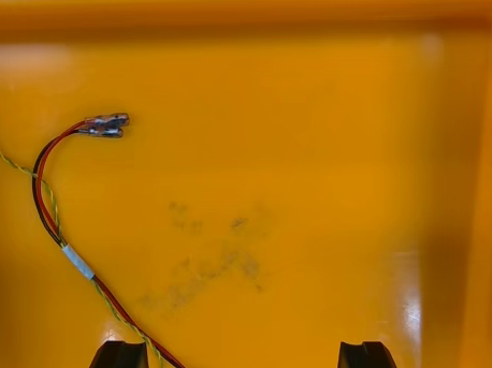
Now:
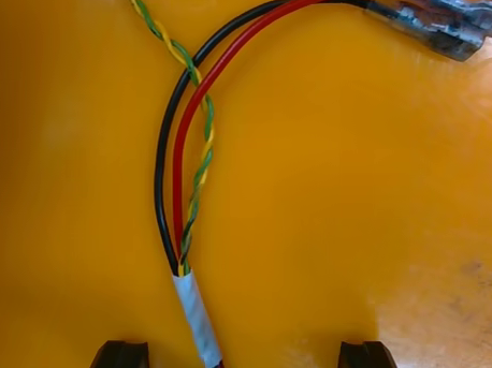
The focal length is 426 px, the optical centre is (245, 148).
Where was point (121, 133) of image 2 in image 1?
[21, 204]
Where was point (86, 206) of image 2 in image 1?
[20, 234]
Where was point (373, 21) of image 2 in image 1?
[86, 135]
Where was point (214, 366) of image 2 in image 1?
[91, 277]
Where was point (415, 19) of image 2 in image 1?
[95, 131]
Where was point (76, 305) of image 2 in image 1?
[33, 272]
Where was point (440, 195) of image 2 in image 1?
[142, 183]
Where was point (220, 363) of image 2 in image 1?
[94, 275]
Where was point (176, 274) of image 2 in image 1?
[60, 246]
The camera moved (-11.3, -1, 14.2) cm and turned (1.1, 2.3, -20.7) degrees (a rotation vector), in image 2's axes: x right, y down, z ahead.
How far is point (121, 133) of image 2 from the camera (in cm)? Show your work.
In image 1: (21, 204)
Lens distortion: small
Corrected for the turn = (21, 204) rotated by (-1.1, -2.3, 20.7) degrees = (-8, 126)
Parallax in x = -8 − 121 = -129 px
Pixels from centre = -8 − 245 = -253 px
Depth = (focal length × move right − pixels from centre × move ahead) / parallax = (426 × (-11.3) − (-253) × 14.2) / (-129) = (-4813.8 − (-3592.6)) / (-129) = -1221.2 / (-129) = 9.5 cm
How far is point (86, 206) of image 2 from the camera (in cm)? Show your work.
In image 1: (20, 234)
Lens distortion: small
Corrected for the turn = (20, 234) rotated by (-1.1, -2.3, 20.7) degrees = (-21, 154)
Parallax in x = -21 − 86 = -107 px
Pixels from centre = -21 − 245 = -266 px
Depth = (focal length × move right − pixels from centre × move ahead) / parallax = (426 × (-11.3) − (-266) × 14.2) / (-107) = (-4813.8 − (-3777.2)) / (-107) = -1036.6 / (-107) = 9.7 cm
